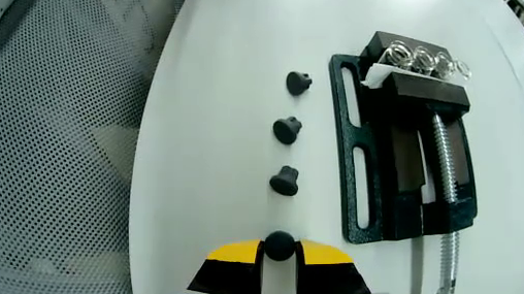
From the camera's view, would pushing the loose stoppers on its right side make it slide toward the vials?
no
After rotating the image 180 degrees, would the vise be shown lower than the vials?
no
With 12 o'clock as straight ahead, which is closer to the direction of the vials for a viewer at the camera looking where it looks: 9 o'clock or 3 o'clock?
3 o'clock
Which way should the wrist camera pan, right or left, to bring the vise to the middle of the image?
right
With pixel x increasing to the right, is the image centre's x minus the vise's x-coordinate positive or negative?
negative
